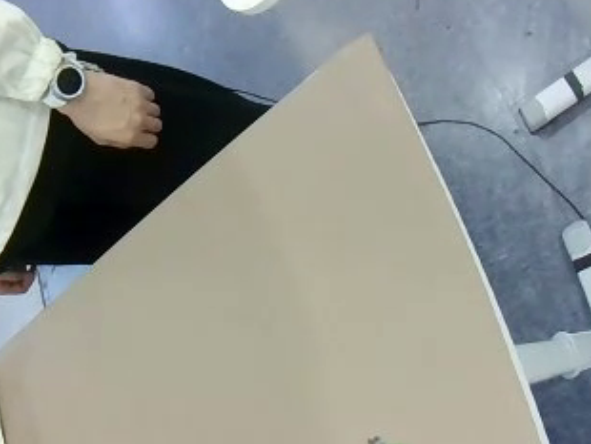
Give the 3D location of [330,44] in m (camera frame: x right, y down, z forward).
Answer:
(0.108, -0.502, 1.904)

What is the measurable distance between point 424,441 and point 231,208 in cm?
30.6

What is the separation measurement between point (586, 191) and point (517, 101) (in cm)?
26.6

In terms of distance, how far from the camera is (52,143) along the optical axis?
83.7 centimetres

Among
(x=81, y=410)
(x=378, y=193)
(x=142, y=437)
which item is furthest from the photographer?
(x=81, y=410)

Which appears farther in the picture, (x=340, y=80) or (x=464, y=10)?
(x=464, y=10)

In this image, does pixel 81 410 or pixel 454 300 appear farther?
pixel 81 410

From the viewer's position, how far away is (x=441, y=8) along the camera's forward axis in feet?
5.490

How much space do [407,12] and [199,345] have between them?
1.298 metres

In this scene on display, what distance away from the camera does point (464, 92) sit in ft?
5.326

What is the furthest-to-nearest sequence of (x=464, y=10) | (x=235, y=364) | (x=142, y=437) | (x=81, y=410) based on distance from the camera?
(x=464, y=10) > (x=81, y=410) > (x=142, y=437) > (x=235, y=364)

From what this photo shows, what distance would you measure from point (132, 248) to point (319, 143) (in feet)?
0.952

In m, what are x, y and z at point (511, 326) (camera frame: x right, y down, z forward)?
(0.496, 0.227, 1.495)

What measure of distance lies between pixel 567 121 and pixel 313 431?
43.79 inches

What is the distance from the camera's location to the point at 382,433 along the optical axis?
0.566m

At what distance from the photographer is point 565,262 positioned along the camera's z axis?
1426 mm

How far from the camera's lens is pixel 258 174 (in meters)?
0.684

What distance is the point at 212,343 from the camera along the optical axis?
2.310ft

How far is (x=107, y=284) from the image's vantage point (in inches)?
32.67

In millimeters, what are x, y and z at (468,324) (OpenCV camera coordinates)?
(138, 78, 527)

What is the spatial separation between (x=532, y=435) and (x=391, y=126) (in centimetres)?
28.0

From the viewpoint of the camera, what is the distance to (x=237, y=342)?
681 millimetres

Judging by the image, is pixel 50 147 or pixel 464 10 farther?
pixel 464 10
